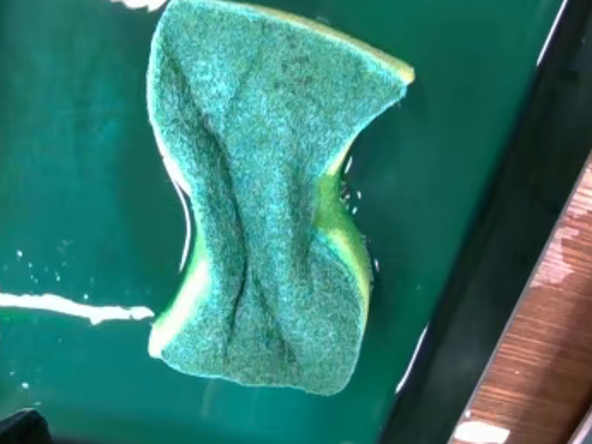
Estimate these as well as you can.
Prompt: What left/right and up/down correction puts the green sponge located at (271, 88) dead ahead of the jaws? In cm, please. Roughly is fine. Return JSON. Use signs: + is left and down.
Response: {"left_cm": 1, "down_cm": -4}

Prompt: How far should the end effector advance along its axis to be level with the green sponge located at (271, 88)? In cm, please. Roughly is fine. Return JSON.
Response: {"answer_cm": 8}

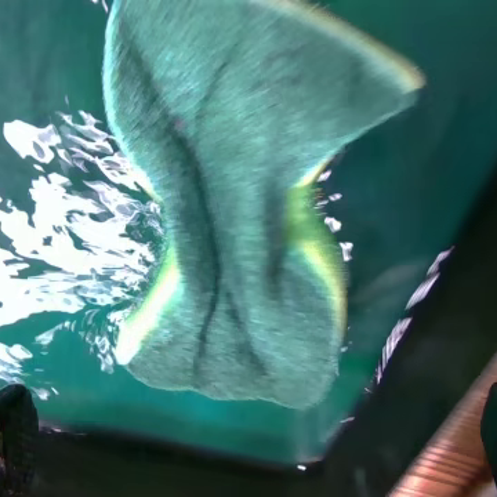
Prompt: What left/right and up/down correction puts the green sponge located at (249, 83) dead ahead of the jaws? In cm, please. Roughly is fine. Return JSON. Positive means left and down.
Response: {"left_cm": 0, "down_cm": -6}

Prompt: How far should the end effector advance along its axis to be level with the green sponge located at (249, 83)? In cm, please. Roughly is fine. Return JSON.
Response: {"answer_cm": 3}

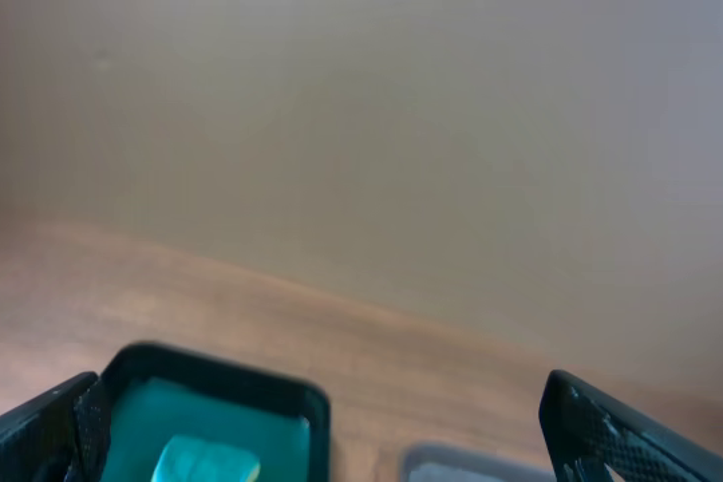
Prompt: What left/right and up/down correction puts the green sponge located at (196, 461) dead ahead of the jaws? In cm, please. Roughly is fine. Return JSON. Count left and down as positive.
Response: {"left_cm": 9, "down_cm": 19}

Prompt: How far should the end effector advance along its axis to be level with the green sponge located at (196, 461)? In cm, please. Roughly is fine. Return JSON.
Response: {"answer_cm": 13}

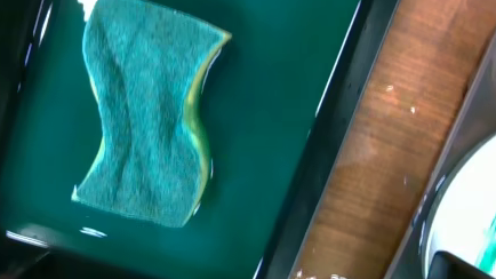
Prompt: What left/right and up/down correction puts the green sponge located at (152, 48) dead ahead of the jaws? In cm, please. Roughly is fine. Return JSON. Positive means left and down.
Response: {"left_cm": 5, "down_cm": -3}

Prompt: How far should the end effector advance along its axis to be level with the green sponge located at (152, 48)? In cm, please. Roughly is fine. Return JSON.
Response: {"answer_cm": 12}

